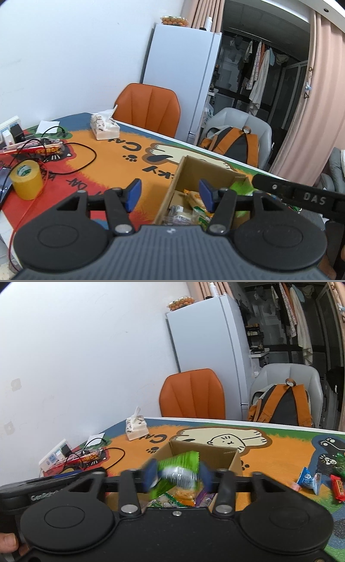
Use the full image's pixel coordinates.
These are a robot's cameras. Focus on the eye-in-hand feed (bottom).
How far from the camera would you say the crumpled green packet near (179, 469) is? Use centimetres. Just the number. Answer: 12.5
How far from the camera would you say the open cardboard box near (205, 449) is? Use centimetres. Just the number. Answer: 30.4
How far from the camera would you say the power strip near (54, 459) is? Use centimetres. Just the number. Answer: 56.1
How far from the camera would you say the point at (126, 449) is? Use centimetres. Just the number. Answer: 58.0
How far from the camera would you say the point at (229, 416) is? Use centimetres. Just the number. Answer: 123.3
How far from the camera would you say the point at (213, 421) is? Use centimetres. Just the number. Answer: 63.2
